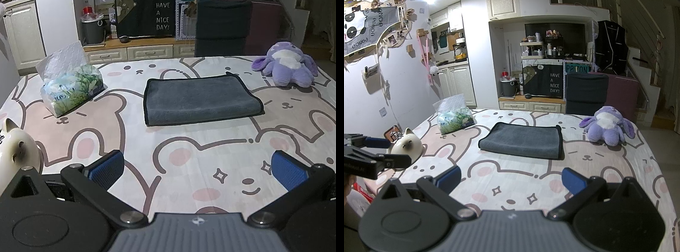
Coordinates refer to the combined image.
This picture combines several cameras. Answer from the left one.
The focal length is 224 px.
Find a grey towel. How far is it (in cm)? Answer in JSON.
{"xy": [201, 100], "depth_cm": 59.0}
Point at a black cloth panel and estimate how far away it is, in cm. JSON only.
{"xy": [150, 14], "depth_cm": 212.7}
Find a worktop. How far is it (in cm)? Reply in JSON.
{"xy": [169, 151], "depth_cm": 46.1}
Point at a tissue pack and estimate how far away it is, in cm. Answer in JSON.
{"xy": [73, 88], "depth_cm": 52.0}
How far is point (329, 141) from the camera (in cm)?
49.7
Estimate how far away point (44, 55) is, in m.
2.020
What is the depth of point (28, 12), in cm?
168.9
